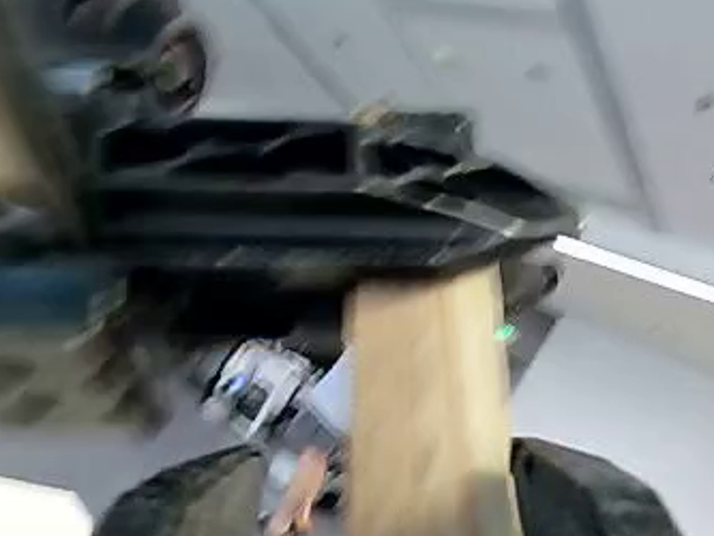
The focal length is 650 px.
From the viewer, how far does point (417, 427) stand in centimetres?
10.5

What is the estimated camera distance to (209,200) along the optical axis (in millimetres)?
127

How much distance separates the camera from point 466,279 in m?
0.120

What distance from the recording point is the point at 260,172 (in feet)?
0.436

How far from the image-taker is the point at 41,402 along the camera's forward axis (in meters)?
0.134

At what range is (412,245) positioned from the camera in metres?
0.121

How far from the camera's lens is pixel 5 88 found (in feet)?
0.364

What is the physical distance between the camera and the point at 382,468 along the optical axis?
0.102 m

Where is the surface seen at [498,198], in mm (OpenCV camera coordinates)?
(28, -13, 129)

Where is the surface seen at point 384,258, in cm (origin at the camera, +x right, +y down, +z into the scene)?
(0.5, -0.2, 12.0)

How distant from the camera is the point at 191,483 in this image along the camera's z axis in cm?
7.9
